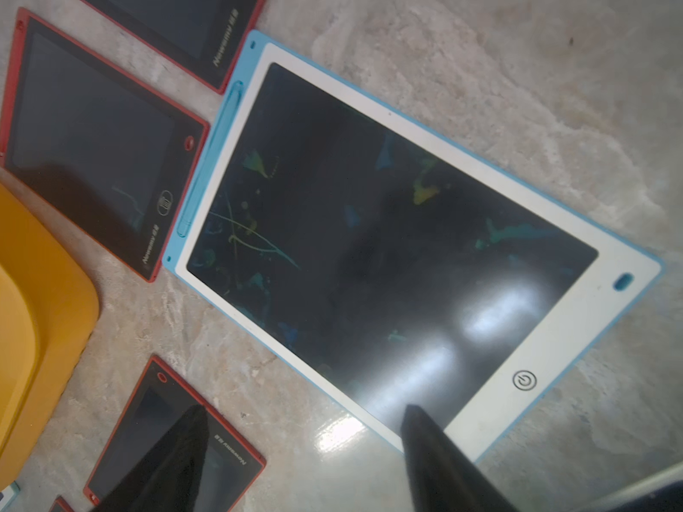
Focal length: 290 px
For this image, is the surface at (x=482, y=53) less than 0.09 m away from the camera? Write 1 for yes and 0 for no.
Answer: 0
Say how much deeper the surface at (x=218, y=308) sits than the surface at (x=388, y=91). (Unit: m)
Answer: 0.045
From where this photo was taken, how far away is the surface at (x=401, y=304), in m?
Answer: 0.215
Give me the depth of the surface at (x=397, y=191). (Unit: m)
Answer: 0.202
